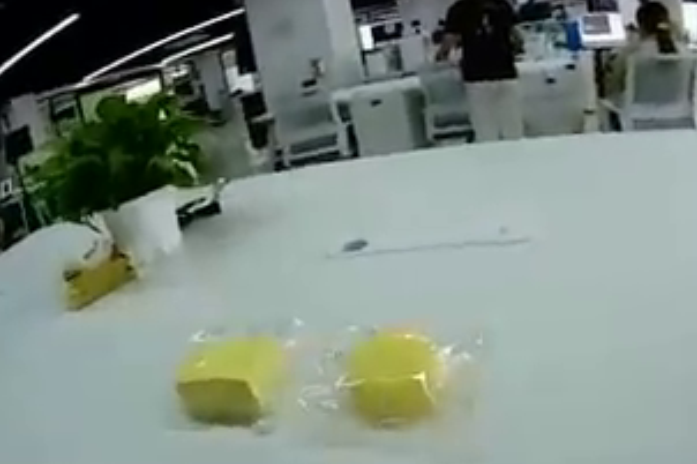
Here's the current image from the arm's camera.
From the image, the width of the yellow block seen at (398, 368) is estimated at 78 mm.
The yellow block seen at (398, 368) lies at roughly 370 mm from the camera.
distance from the yellow block seen at (398, 368) to the potted plant seen at (116, 169) is roughly 639 mm
